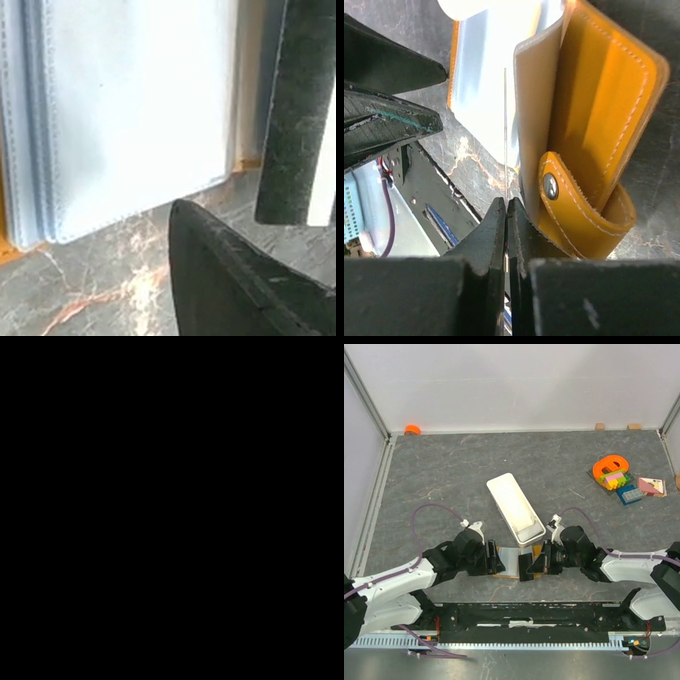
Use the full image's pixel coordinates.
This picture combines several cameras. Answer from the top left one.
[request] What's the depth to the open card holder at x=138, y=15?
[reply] That's 15.2 cm.
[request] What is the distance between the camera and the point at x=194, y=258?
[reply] The camera is 12.9 cm from the point at x=194, y=258.
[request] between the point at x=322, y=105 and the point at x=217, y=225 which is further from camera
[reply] The point at x=322, y=105 is deeper.
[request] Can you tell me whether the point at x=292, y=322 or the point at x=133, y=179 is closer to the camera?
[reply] That would be the point at x=292, y=322.
